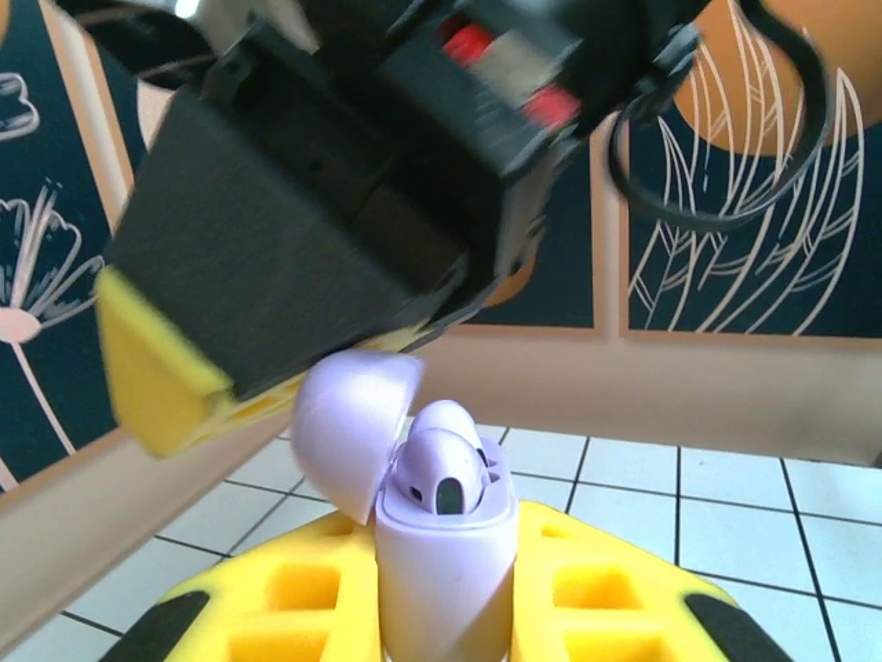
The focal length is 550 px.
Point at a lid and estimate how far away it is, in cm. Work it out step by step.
Position in the image: (356, 393)
Edges: (321, 493), (372, 351)
Apparent size = √((372 - 321)² + (493 - 351)²) = 151 px
Actual size ≈ 2.1 cm
Depth = focal length × actual size / apparent size = 550 × 2.1 / 151 = 7.6 cm
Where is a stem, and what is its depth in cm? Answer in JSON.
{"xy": [35, 386], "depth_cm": 48.7}
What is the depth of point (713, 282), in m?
0.61
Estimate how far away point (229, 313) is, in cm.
9.2
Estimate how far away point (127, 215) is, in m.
0.10
